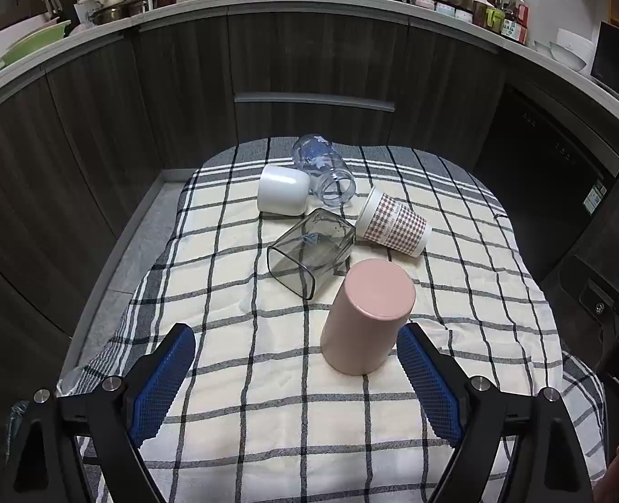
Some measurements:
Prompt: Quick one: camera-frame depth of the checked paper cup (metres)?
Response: approximately 0.339 m

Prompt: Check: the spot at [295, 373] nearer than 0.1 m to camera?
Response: no

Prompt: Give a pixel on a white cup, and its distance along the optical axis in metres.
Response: [283, 191], 0.366 m

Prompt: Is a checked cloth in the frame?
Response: yes

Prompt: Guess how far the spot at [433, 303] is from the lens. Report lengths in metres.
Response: approximately 0.326 m

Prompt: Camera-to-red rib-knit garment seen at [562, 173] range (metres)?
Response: I don't see any red rib-knit garment in this image.

